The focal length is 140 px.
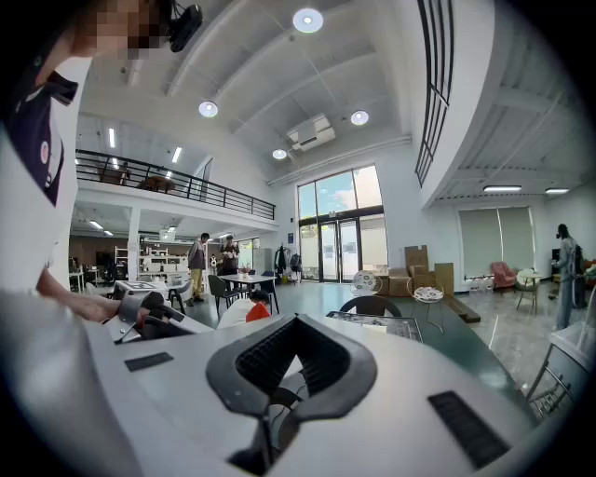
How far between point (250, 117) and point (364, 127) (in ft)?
11.94

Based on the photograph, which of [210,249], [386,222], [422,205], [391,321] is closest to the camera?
[391,321]

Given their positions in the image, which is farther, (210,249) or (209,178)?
(210,249)

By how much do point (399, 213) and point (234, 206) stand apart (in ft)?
17.15

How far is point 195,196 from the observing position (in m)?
3.88

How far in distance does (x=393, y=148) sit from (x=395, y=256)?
338.9 centimetres

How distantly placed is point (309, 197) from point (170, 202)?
14.905 ft

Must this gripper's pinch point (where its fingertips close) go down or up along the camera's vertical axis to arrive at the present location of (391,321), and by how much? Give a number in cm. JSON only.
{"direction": "down", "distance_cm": 42.9}

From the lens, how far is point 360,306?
1.16 meters

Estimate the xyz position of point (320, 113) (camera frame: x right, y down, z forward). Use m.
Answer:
(0.670, -3.870, 3.258)

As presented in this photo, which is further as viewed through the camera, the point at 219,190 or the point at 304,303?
the point at 219,190

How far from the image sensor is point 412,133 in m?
2.74

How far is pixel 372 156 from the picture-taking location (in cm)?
389.7

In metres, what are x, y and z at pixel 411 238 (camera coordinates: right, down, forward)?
(3.076, -0.136, 3.238)

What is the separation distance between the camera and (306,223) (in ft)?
17.70

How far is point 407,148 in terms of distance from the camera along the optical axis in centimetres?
318.4

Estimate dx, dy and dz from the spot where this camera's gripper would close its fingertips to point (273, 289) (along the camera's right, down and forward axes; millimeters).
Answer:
(-408, 706, 2172)

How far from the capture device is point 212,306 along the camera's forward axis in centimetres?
259.3

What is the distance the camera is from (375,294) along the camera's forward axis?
9.977 ft

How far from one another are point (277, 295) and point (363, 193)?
4176 millimetres

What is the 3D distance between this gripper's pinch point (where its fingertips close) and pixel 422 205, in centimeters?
439.4

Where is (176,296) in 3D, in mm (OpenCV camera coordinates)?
(-1501, 652, 1359)

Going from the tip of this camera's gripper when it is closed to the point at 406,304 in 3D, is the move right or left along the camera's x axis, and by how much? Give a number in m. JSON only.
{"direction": "right", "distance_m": 2.109}

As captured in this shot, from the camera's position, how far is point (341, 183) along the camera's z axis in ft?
15.42

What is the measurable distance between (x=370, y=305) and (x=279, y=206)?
17.660ft

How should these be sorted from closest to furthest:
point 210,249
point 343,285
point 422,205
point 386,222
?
point 422,205 → point 386,222 → point 343,285 → point 210,249

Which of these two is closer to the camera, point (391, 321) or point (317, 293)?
point (391, 321)
